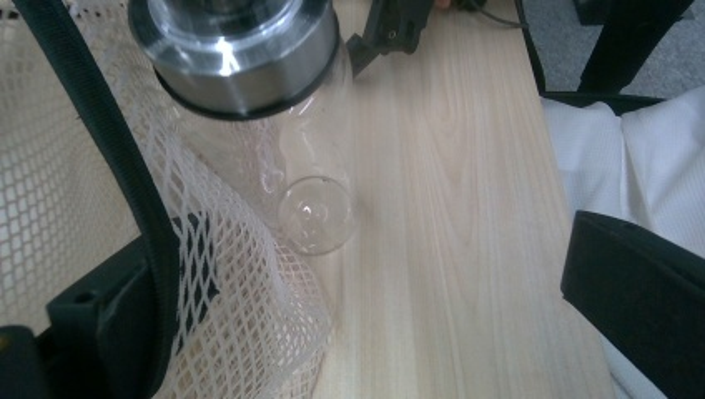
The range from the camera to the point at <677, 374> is 2.6in.
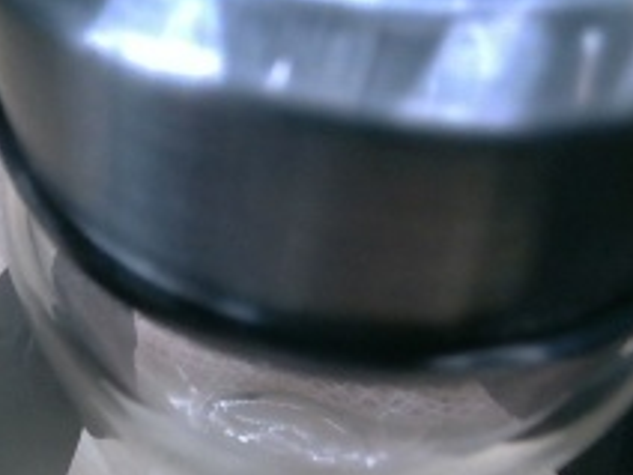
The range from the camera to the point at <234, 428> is 6.8in.
